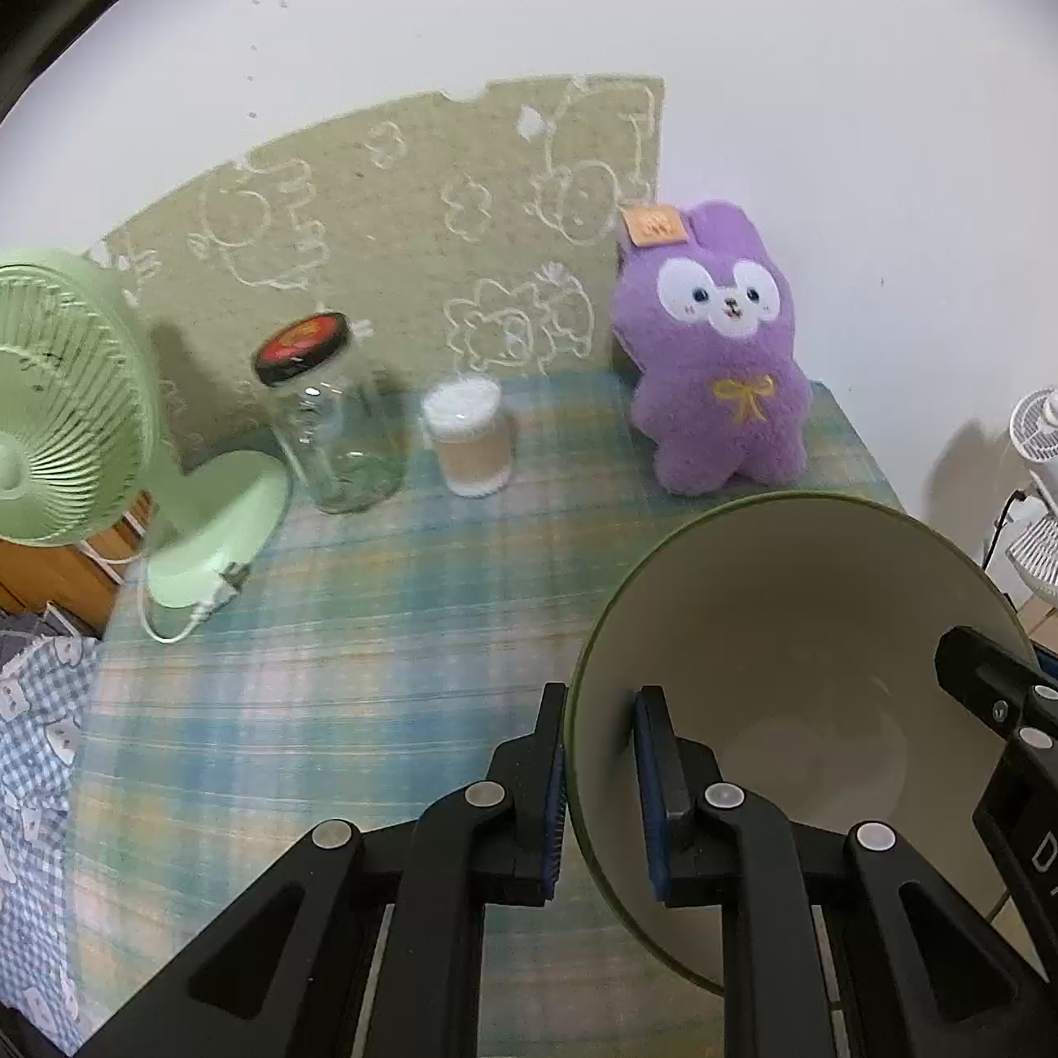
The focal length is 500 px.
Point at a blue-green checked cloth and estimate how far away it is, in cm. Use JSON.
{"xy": [334, 652], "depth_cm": 28.4}
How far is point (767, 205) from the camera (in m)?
0.311
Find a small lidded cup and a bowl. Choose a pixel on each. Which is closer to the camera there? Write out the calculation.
Small lidded cup: pixel (469, 440), depth ≈ 31.4 cm
Bowl: pixel (798, 652), depth ≈ 14.5 cm
Comparison: 14.5 < 31.4
Closer to the camera: bowl
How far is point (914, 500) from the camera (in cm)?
64.4
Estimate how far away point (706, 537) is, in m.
0.126
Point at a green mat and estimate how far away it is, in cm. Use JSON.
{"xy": [400, 237], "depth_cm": 30.3}
